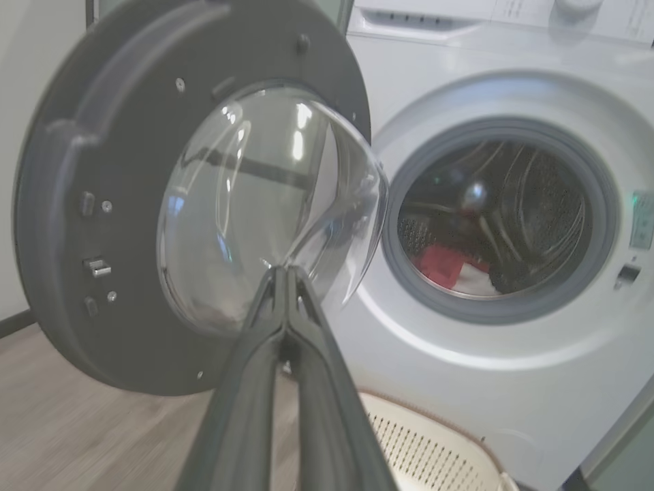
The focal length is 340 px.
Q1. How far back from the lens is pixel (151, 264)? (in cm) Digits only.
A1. 28.0

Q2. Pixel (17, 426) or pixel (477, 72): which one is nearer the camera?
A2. pixel (477, 72)

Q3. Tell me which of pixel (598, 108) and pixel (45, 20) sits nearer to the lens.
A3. pixel (598, 108)

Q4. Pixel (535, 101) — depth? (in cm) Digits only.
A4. 47.9

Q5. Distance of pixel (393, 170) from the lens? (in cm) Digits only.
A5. 57.7

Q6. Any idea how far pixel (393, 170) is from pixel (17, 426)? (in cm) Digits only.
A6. 86.5

